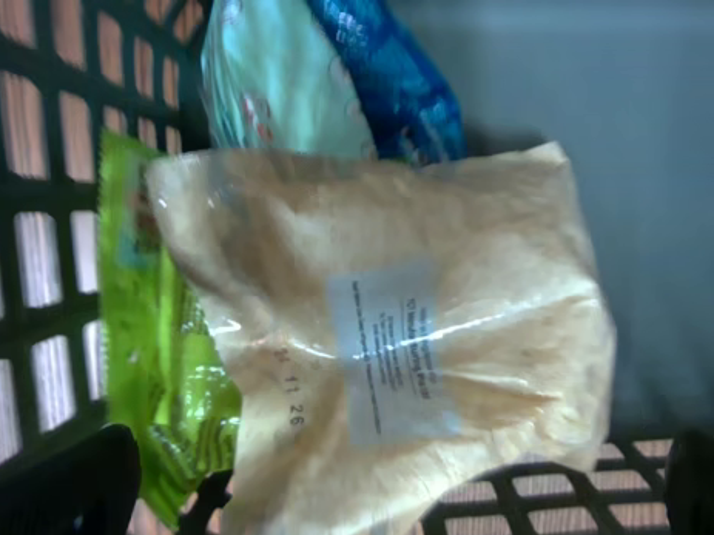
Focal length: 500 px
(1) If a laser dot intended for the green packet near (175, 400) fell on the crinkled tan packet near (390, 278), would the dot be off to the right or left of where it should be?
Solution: right
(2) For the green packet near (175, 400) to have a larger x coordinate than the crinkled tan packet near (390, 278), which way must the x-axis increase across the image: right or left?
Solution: left
